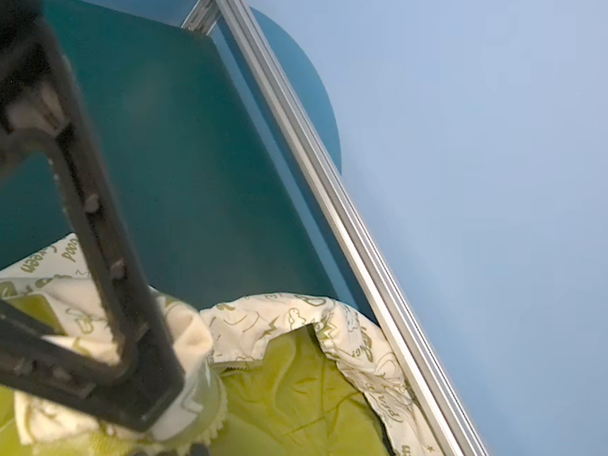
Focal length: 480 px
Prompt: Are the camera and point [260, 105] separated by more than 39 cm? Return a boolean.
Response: true

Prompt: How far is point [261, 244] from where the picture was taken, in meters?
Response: roughly 0.610 m

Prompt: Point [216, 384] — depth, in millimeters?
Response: roughly 127 mm

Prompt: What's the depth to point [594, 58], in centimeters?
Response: roughly 51.9 cm

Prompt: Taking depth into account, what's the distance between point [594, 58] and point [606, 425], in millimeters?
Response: roughly 312 mm

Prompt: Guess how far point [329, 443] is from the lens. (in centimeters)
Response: roughly 48.4 cm

